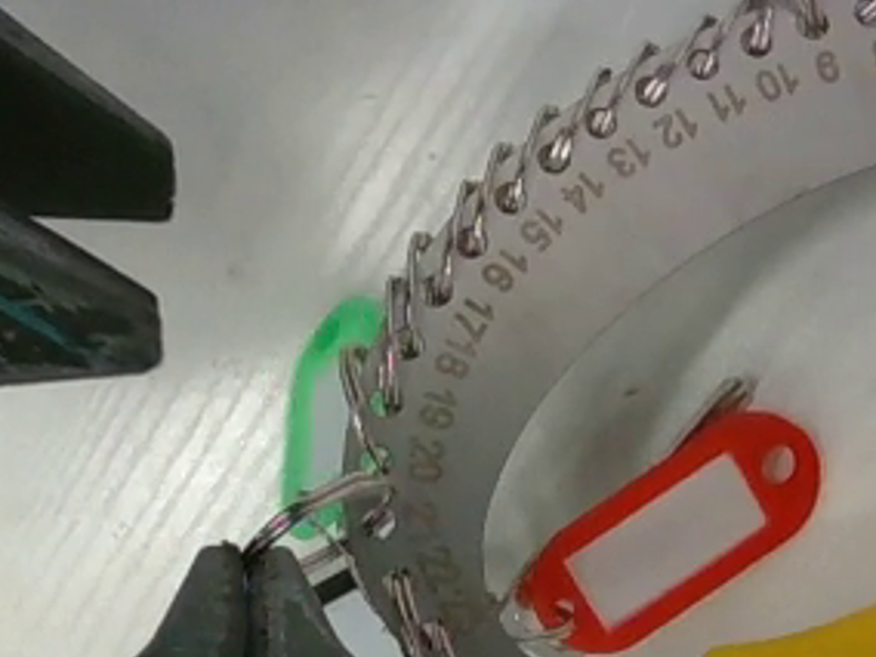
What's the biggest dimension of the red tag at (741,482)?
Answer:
Tip to tip, the red tag at (741,482) measures about 5 centimeters.
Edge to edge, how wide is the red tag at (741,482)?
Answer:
The breadth of the red tag at (741,482) is about 2 centimeters.
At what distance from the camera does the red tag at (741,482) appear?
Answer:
From the lens, the red tag at (741,482) is about 18 centimeters away.
